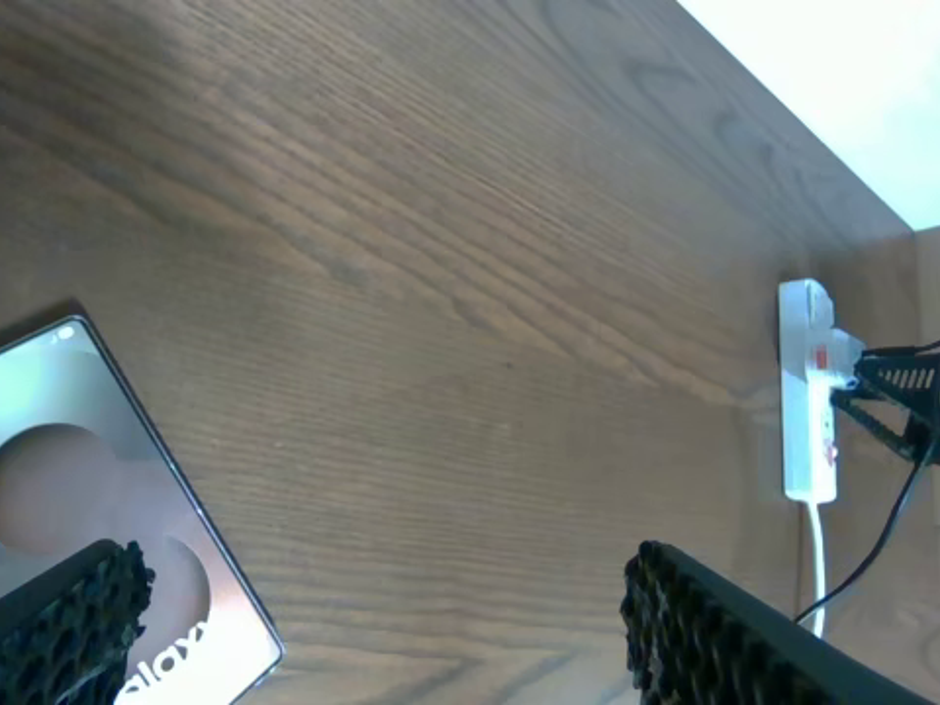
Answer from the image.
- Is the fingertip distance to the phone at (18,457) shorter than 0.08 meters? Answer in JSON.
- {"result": false}
